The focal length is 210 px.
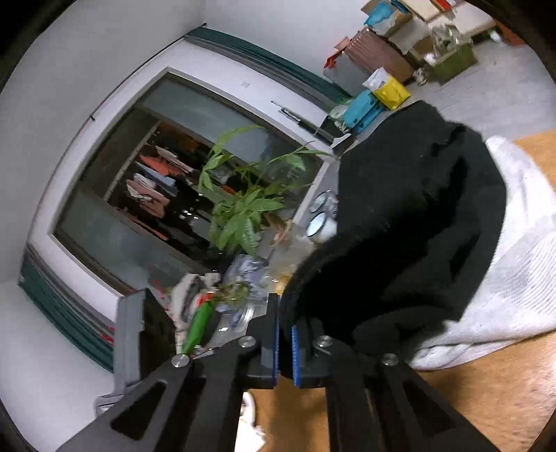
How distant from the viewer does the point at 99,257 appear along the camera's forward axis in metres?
1.695

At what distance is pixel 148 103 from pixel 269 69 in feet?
4.670

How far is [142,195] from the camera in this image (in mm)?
1869

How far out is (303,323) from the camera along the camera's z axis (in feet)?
0.306

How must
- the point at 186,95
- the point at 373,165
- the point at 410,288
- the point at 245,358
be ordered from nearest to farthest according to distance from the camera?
the point at 245,358 < the point at 410,288 < the point at 373,165 < the point at 186,95

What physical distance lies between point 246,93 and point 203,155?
0.843 m

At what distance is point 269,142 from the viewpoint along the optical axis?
2.078 meters

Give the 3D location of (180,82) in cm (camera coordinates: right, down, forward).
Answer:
(-112.2, -181.5, 175.5)

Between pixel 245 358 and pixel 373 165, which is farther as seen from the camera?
pixel 373 165

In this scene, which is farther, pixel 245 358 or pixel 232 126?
pixel 232 126

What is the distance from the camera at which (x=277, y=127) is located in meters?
2.009

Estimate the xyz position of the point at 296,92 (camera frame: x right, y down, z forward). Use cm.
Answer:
(21.3, -170.3, 201.3)

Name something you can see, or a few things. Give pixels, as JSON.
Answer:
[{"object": "window", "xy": [146, 173]}]

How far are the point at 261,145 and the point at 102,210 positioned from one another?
1.859 meters

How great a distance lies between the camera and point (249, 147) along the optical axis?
2045mm

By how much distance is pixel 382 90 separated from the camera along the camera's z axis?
1.294 metres

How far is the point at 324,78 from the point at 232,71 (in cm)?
104.7

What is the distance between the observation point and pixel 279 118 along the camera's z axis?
1.987 meters
